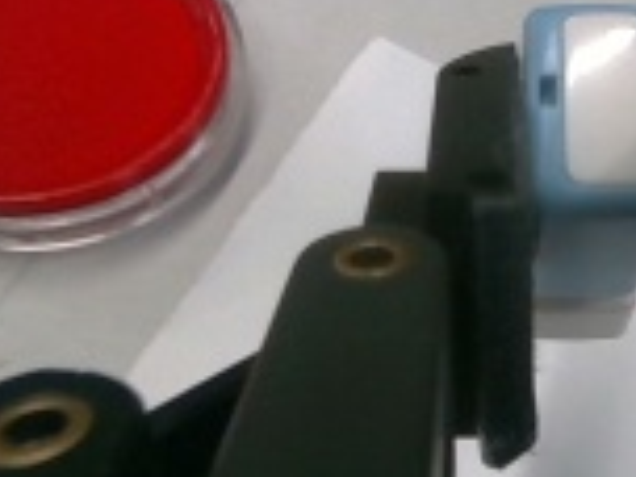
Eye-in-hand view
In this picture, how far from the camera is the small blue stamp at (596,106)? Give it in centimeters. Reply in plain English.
The z-distance from the camera to the small blue stamp at (596,106) is 9.6 cm.
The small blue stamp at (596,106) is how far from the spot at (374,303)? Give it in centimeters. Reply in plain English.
The distance of the spot at (374,303) from the small blue stamp at (596,106) is about 3.9 cm.
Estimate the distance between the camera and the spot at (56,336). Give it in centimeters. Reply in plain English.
The spot at (56,336) appears at a camera distance of 19.2 cm.
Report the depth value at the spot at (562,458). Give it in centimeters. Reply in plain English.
The distance between the lens and the spot at (562,458) is 17.7 cm.
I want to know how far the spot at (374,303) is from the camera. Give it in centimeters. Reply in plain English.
The camera is separated from the spot at (374,303) by 7.4 cm.
